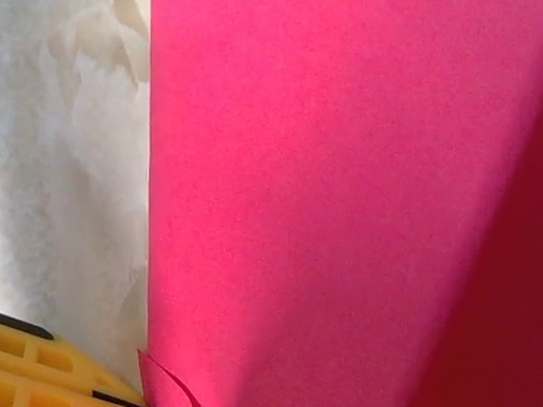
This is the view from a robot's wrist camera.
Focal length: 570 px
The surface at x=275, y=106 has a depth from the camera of 9.3 centimetres.
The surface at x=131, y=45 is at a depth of 12.7 centimetres.
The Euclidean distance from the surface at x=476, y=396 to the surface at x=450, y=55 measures 4.4 centimetres.
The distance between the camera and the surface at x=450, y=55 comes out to 7.4 centimetres.
